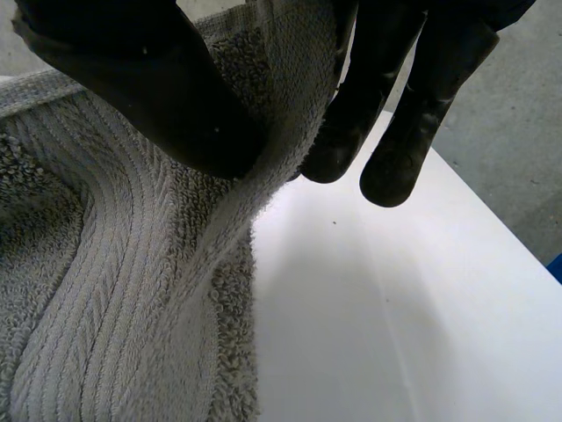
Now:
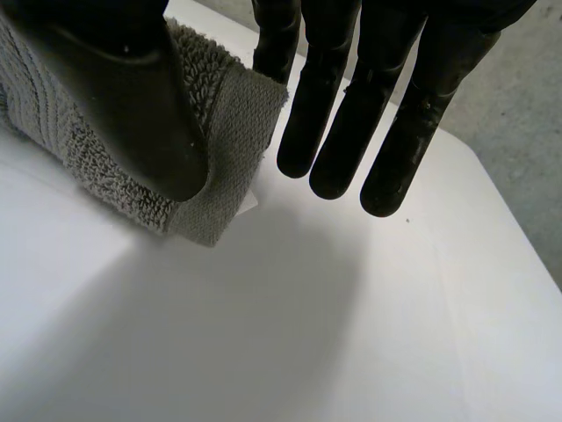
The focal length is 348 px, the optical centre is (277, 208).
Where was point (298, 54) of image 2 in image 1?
hidden
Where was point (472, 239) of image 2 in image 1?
[406, 211]
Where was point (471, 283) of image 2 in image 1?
[406, 259]
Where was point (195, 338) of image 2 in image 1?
out of view
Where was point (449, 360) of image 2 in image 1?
[386, 350]
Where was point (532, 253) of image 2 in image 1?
[472, 198]
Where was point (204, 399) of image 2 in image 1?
out of view
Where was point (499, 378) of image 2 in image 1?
[440, 346]
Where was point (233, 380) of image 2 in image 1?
out of view
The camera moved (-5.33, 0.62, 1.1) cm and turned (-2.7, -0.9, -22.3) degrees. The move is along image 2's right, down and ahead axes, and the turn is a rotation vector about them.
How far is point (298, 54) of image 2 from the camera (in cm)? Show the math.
Same point in image 1: hidden, so can't triangulate
Depth ≈ 59.4 cm
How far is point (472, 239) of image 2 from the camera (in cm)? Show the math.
Same point in image 1: (406, 211)
Lens distortion: small
Corrected for the turn = (406, 211) rotated by (2.7, 0.9, 22.3) degrees = (404, 245)
Disparity in x = 404 − 472 = -68 px
Pixels from centre = 404 − 277 = 127 px
Depth = (focal length × move right − pixels from centre × move ahead) / disparity = (348 × (-5.33) − 127 × 1.1) / (-68) = (-1854.84 − 139.7) / (-68) = -1994.54 / (-68) = 29.3 cm
